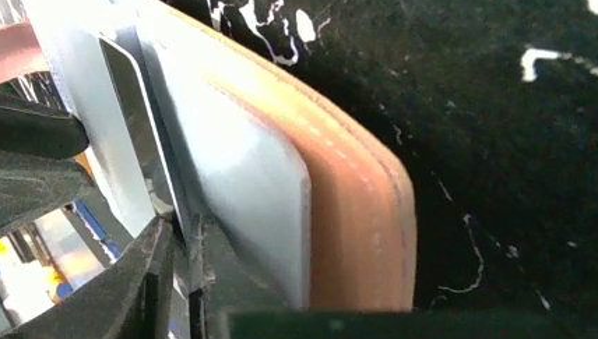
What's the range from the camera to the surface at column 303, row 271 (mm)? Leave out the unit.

100

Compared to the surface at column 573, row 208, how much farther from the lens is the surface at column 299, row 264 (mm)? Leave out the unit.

32

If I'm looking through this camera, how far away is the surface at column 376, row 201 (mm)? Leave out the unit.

81

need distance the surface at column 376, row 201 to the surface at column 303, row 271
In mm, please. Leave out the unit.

25

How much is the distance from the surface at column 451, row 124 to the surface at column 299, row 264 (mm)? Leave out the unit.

37

